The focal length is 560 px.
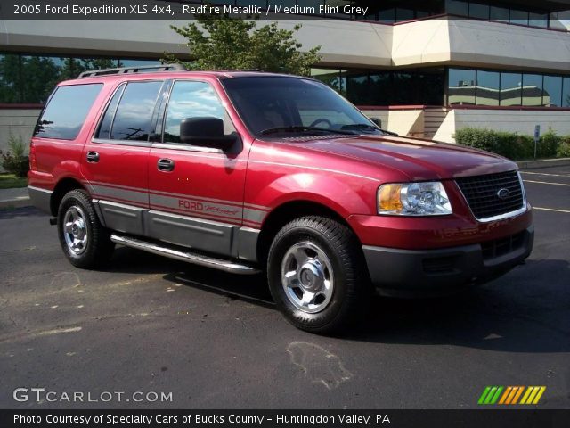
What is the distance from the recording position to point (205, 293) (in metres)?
5.24

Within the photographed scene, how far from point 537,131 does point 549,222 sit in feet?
42.4

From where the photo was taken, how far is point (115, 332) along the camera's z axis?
432 cm

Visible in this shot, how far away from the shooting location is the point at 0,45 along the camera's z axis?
15.7m

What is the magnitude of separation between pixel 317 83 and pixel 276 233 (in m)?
1.97

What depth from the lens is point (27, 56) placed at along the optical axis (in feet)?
55.4

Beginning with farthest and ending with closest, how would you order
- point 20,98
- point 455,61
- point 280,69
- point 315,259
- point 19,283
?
point 455,61
point 20,98
point 280,69
point 19,283
point 315,259

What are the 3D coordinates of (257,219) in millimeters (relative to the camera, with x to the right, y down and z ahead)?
(-214, 46, 4441)

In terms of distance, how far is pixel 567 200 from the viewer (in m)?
10.8

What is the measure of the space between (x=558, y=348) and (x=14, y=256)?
595cm

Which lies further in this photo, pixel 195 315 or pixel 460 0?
pixel 460 0

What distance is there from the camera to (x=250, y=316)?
463 centimetres

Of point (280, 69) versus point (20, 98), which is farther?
point (20, 98)

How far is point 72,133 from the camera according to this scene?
6215 millimetres

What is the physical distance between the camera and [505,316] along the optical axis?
179 inches

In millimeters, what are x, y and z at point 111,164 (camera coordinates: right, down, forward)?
(-1719, -490, 5605)

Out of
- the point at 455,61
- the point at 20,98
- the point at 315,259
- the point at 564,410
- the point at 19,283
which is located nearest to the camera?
the point at 564,410

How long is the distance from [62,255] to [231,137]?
11.1ft

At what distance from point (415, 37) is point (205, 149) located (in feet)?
62.9

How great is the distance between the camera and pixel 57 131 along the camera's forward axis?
6.46m

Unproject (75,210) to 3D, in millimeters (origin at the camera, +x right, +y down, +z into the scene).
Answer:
(-2287, -34, 6160)

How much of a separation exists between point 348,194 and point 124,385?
191 cm

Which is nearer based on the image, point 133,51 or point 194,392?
point 194,392
